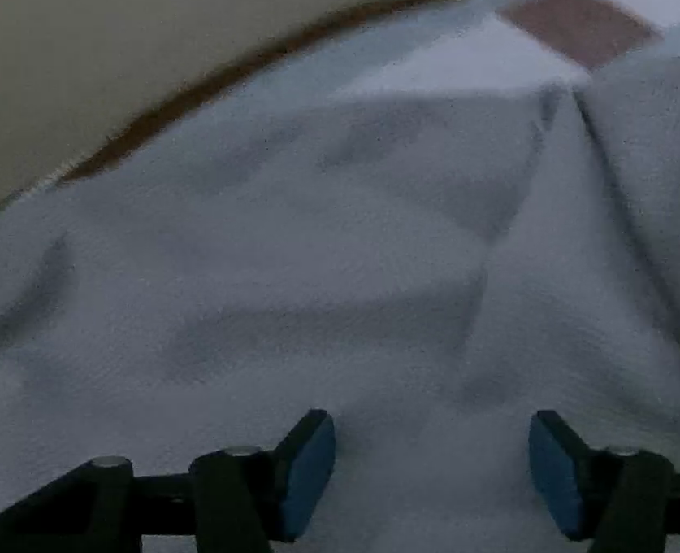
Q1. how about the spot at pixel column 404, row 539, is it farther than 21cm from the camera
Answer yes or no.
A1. No

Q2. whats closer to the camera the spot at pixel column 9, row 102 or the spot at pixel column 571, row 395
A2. The spot at pixel column 571, row 395

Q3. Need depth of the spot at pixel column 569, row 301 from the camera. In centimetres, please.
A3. 16.0cm

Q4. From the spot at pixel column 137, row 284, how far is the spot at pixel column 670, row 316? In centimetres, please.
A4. 15.9cm

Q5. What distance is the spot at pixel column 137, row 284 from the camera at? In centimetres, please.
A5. 18.1cm

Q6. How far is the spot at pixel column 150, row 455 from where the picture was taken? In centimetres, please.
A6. 15.7cm

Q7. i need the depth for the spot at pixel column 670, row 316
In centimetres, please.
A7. 15.4cm

